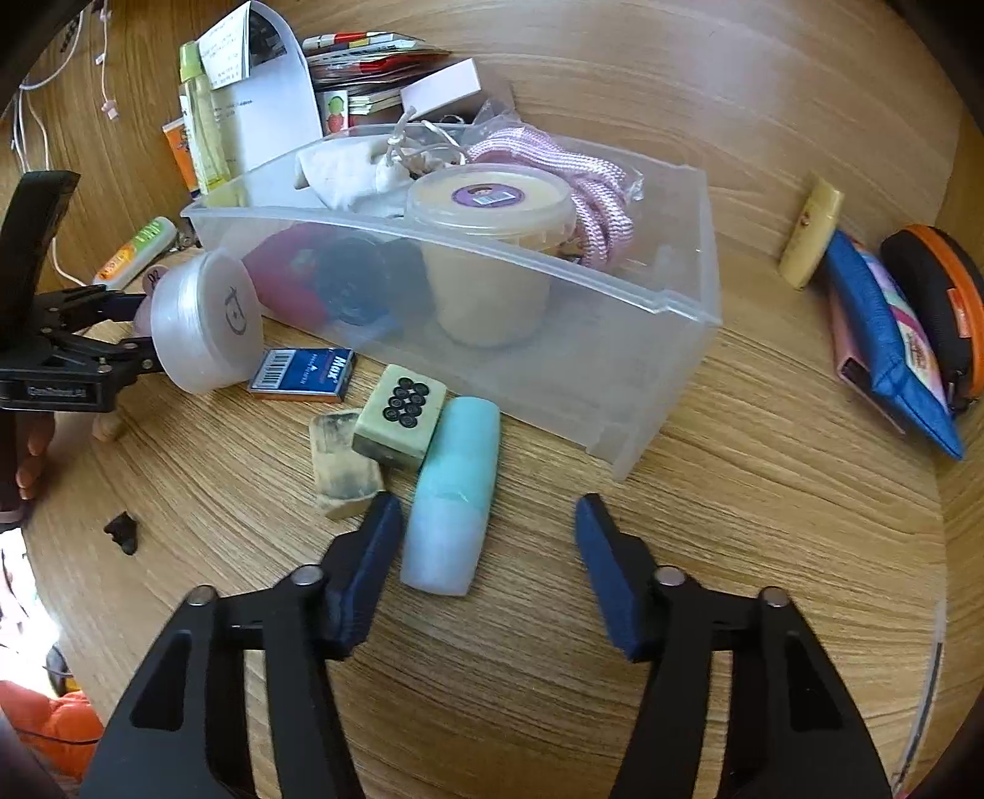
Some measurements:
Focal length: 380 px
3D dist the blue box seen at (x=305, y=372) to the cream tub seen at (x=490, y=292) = 3.9 inches
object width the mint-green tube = 1.0 inches
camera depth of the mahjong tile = 5.0 inches
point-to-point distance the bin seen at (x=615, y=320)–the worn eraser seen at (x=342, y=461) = 3.9 inches
